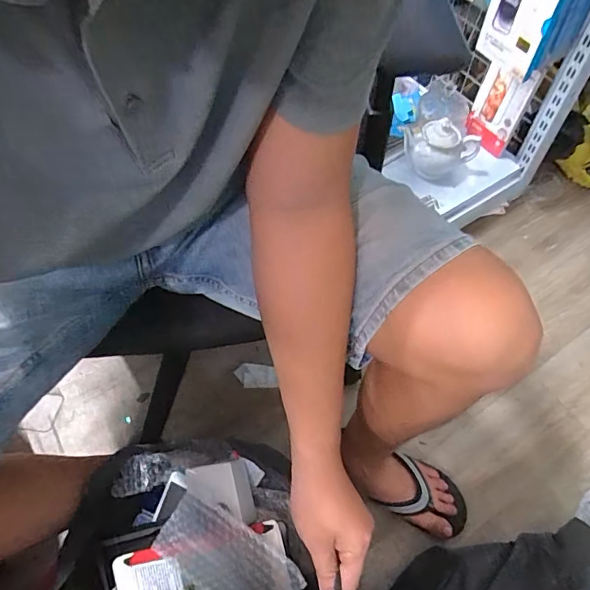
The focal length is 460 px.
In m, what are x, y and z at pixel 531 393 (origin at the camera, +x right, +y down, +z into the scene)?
(0.486, 0.202, 0.879)

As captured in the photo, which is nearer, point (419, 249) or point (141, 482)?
point (419, 249)

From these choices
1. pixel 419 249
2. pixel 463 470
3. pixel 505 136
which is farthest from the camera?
pixel 505 136

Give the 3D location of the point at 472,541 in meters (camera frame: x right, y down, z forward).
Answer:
(0.303, 0.419, 0.717)

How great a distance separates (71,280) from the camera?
461mm

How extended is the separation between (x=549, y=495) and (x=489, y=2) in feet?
3.042

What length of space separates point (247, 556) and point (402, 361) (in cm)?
29.3

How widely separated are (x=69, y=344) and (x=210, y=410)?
439mm

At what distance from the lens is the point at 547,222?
3.691ft

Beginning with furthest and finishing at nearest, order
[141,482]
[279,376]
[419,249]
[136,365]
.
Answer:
[136,365], [141,482], [279,376], [419,249]

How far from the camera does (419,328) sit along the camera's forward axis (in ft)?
1.329

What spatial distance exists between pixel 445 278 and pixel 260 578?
388 mm

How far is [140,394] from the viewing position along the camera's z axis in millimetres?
900

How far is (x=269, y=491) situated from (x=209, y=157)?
1.374ft

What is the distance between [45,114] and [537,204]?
3.789ft

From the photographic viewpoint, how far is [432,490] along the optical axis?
75.0 centimetres

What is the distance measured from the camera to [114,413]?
2.905 ft

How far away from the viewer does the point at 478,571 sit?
22.35 inches

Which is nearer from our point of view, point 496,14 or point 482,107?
point 496,14

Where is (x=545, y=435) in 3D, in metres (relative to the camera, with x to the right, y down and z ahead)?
(0.492, 0.275, 0.830)

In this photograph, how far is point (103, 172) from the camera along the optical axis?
308mm

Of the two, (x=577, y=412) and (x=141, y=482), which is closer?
(x=141, y=482)

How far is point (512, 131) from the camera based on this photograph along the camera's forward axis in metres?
1.053
